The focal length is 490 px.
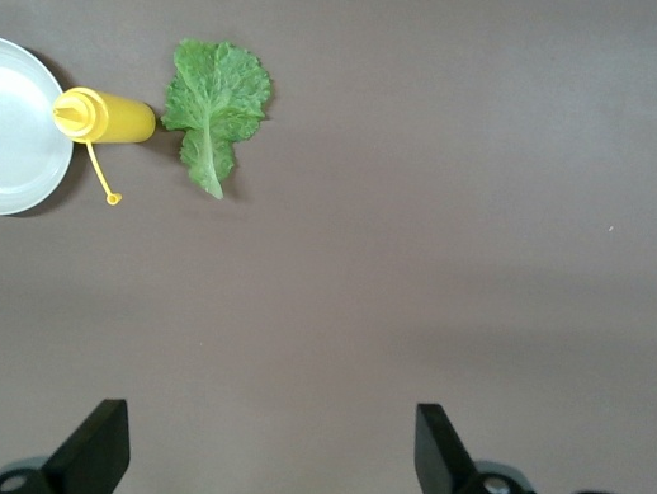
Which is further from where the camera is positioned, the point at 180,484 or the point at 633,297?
the point at 180,484

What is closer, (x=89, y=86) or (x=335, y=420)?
(x=89, y=86)

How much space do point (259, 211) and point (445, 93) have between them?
0.25 meters

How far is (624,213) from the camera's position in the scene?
0.58 meters

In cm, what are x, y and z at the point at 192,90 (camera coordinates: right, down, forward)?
(-15.1, -17.2, 53.1)

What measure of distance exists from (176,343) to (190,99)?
0.978 feet

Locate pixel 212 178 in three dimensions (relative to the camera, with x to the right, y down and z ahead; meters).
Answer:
(-0.129, -0.076, 0.540)

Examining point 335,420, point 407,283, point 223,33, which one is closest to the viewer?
point 223,33

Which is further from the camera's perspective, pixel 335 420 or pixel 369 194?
pixel 335 420

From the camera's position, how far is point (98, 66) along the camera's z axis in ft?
1.77

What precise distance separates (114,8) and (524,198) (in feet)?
1.68

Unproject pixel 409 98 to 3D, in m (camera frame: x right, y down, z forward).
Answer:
(0.090, -0.167, 0.552)

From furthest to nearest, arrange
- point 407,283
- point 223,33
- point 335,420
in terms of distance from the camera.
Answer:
point 335,420 > point 407,283 > point 223,33

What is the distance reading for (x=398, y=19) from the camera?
0.53 m

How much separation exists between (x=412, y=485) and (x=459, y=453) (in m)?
0.60

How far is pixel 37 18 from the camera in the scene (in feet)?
1.73

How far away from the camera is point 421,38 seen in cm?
53.8

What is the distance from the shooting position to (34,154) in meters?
0.55

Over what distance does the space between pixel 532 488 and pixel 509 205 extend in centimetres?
37.8

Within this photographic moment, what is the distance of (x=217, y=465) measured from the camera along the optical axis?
651 millimetres

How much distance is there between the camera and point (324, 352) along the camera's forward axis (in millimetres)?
617

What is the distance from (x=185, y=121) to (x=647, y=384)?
644 mm

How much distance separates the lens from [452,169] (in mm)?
569
